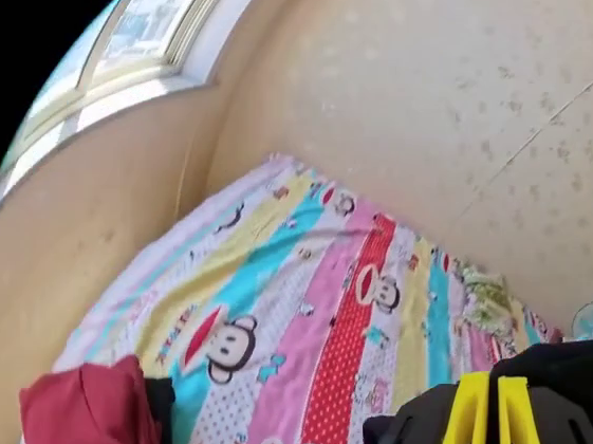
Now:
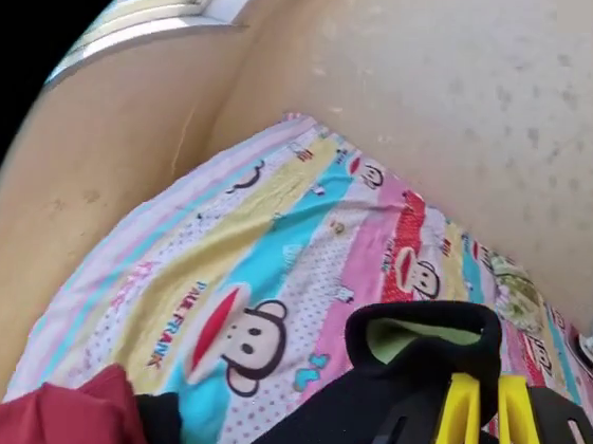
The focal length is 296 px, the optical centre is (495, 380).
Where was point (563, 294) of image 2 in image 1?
[542, 298]
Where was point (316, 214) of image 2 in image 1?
[287, 244]
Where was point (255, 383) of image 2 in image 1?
[229, 374]
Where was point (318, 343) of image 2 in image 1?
[279, 346]
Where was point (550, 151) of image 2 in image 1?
[506, 162]
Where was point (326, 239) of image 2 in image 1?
[294, 264]
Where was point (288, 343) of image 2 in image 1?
[255, 346]
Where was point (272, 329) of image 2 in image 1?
[244, 337]
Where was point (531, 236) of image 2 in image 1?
[500, 245]
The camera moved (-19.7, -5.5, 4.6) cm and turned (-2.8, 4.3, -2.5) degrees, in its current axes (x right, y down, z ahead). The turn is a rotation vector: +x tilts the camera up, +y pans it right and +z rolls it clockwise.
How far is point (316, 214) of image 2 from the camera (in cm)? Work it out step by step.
In image 1: (287, 244)
Lens distortion: too large to triangulate
Depth by eye ≈ 54.7 cm
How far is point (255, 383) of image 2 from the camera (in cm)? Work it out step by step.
In image 1: (229, 374)
Lens distortion: too large to triangulate
Depth by eye ≈ 33.0 cm
